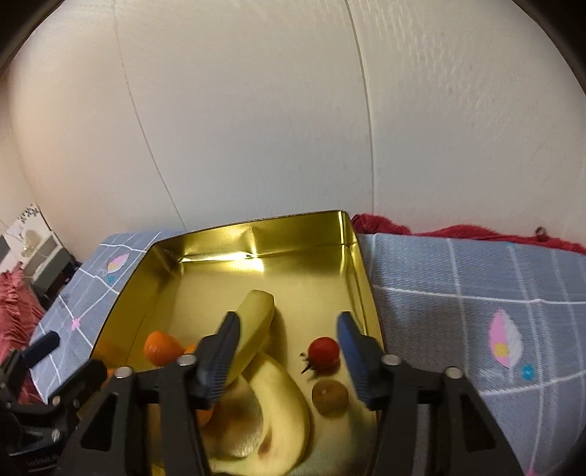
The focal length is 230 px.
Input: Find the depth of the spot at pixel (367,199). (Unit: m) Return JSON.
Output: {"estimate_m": 0.295}
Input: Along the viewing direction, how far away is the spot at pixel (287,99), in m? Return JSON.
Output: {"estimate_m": 0.236}
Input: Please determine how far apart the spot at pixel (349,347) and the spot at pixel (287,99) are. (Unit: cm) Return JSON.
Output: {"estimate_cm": 28.0}
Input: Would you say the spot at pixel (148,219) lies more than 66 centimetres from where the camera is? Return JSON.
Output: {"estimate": false}
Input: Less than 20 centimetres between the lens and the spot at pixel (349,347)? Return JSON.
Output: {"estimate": true}
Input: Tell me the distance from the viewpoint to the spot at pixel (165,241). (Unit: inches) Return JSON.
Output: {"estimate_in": 11.4}
